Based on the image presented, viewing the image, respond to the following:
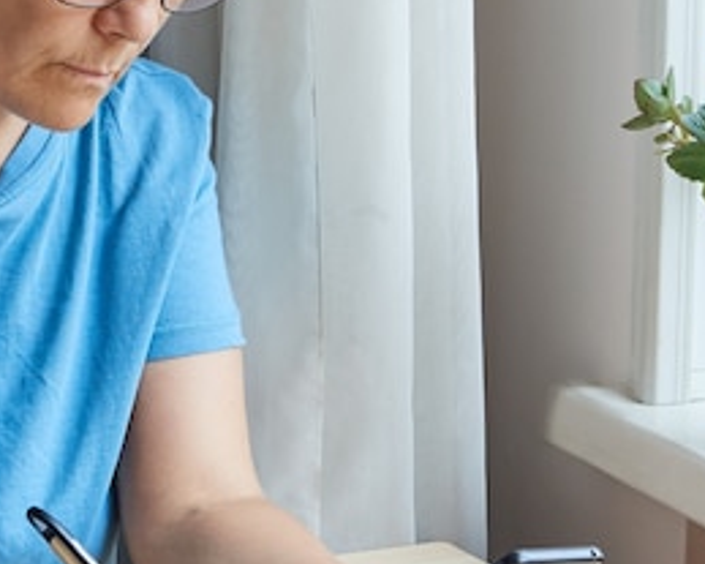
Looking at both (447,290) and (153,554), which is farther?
(447,290)

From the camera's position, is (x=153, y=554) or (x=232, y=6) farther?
(x=232, y=6)

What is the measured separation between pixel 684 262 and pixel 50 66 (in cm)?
58

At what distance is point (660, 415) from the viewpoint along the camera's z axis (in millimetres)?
1625

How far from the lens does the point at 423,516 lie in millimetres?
1734

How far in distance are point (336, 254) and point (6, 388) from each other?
348mm

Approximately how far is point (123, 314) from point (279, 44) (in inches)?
12.4

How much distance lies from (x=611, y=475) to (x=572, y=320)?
0.49 feet

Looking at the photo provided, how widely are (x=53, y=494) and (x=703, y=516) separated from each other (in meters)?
0.46

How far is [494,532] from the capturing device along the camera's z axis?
190 cm

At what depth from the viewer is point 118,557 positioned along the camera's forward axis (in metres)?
1.72

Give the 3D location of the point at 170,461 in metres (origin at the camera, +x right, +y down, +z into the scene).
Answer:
(-0.13, 0.13, 1.44)

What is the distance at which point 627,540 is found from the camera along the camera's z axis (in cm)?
169

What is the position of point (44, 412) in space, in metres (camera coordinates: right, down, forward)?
(-0.21, 0.09, 1.39)

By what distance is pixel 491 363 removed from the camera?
190cm

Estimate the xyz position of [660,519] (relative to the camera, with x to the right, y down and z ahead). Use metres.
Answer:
(0.24, 0.18, 1.65)

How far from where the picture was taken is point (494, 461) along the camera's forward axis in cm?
190

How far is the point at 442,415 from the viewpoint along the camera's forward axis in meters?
1.72

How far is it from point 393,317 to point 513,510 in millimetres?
300

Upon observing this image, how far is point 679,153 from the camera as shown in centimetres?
144
